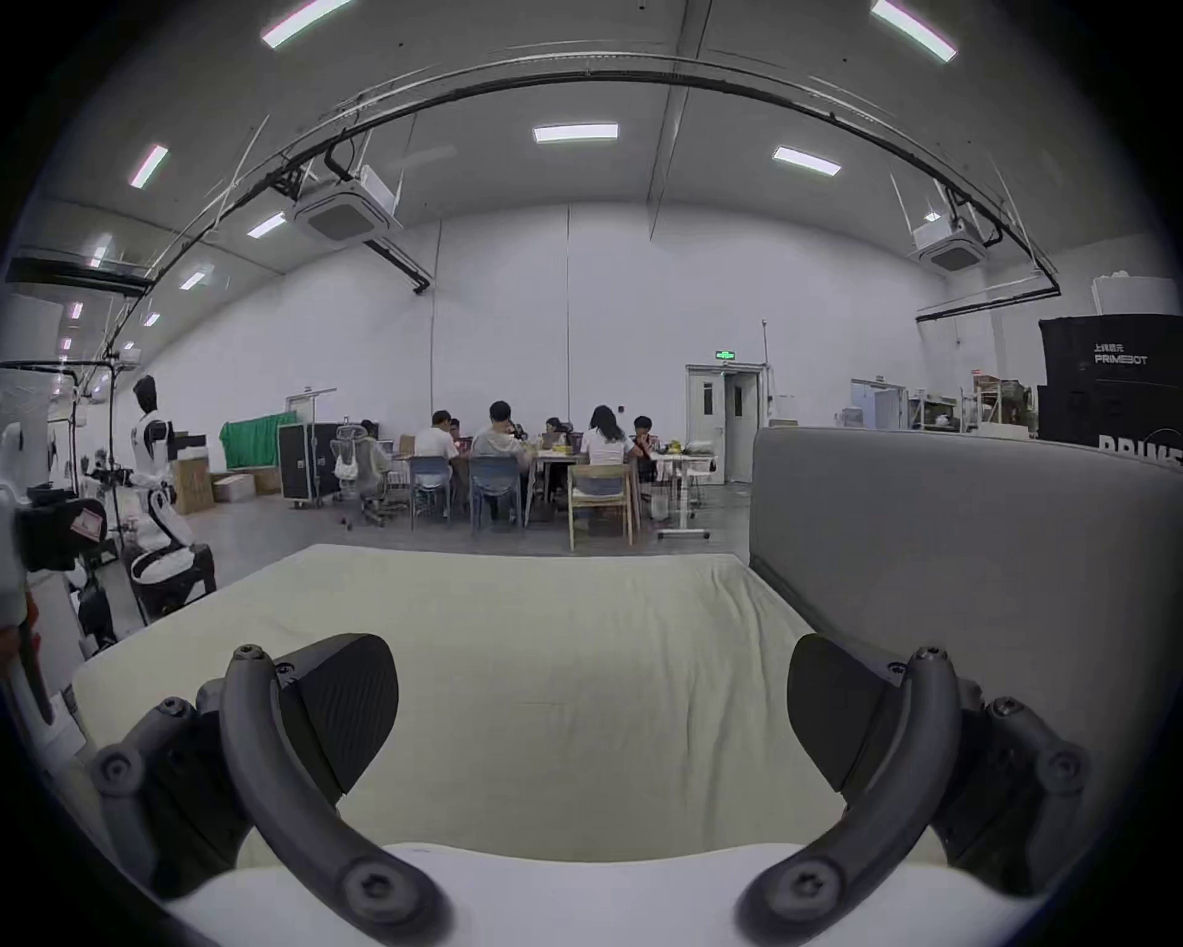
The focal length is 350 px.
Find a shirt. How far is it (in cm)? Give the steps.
Position in the image: (601, 452)
Endpoints: (581, 444), (627, 453)
Size in pixels = sqrt((627 - 581)^2 + (453 - 444)^2) = 47 px
Physical size: about 40.1 cm
Depth = focal length * physical size / size in pixels = 350 * 40.1 / 47 = 298.6 cm
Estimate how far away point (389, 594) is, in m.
0.98
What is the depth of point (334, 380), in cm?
592.7
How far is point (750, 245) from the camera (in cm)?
541.9
